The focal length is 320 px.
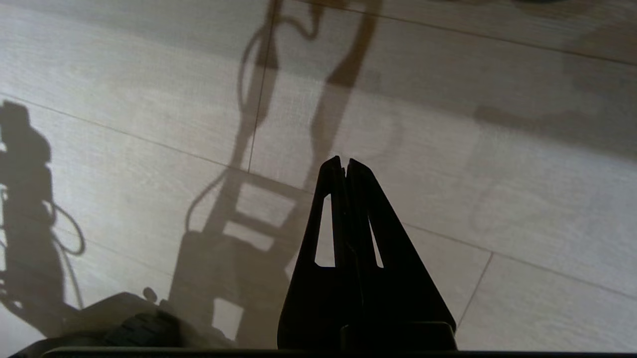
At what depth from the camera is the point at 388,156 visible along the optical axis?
1.106ft

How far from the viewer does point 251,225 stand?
16.16 inches

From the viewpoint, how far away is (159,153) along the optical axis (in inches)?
16.59

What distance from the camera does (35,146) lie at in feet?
1.590

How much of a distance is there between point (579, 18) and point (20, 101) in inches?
26.95

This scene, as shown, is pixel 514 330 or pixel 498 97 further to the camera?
pixel 514 330

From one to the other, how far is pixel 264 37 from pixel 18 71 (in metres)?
0.386

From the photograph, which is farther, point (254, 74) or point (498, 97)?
point (254, 74)

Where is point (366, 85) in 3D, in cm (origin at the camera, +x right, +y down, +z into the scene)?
(4.8, -9.4, 32.3)

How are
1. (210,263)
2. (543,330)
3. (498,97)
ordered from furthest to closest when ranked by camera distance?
(210,263), (543,330), (498,97)

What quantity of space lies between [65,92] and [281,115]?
0.322 meters

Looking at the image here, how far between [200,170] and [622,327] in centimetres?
49.2

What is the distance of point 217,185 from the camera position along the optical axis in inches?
16.09

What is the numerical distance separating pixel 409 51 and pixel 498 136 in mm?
117

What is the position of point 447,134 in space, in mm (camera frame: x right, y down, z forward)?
(126, -43, 314)

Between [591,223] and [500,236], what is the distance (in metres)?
0.079

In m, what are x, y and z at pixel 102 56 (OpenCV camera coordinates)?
(-0.276, -0.155, 0.406)

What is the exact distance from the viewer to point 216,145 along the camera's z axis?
1.291 ft

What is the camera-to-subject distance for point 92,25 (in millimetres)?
396

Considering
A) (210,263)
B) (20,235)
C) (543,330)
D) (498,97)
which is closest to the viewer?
(498,97)

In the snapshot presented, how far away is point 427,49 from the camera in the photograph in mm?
298

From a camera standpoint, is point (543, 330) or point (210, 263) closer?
point (543, 330)

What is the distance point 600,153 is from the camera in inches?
11.09
